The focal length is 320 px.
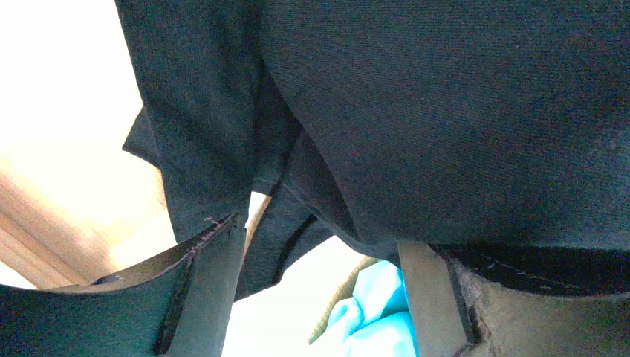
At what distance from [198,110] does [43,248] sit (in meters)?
0.09

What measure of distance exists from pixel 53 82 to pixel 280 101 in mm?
108

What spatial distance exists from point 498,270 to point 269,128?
14.4 cm

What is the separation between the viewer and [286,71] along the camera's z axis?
0.459ft

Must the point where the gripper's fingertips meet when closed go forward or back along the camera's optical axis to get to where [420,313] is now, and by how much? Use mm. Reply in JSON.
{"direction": "back", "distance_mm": 35}

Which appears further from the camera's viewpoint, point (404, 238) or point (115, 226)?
point (115, 226)

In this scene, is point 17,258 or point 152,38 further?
point 152,38

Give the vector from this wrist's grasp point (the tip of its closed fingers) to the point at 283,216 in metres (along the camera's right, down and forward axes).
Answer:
(-0.023, 0.005, 0.052)

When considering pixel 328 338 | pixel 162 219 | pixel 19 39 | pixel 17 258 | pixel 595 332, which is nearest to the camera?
pixel 595 332

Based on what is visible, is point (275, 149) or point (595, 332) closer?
point (595, 332)

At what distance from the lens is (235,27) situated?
0.17m

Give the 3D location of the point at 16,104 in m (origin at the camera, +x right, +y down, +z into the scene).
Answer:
(-0.126, -0.031, 0.132)

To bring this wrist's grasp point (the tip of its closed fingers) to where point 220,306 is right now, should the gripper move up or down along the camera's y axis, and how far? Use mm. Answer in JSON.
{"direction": "down", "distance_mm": 25}

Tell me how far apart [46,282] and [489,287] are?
143mm

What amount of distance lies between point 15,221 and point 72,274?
0.104ft

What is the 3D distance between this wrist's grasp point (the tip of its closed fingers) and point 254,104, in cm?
7.8

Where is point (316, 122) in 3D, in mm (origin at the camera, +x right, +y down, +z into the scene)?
(-1, -23, 132)

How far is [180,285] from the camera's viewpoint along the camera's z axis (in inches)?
3.11

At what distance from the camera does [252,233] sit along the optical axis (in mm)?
199

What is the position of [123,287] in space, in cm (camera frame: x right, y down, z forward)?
(-3.9, 2.1, 6.2)

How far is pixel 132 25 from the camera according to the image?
13.7 centimetres

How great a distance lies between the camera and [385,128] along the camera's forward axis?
0.11 m

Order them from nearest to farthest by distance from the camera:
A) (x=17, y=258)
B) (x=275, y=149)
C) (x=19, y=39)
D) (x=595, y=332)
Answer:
1. (x=595, y=332)
2. (x=17, y=258)
3. (x=19, y=39)
4. (x=275, y=149)

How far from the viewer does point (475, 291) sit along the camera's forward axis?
2.99 inches

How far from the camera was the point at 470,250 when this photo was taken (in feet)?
0.32

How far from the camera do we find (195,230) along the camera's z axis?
161mm

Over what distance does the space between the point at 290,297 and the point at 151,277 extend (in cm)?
15.7
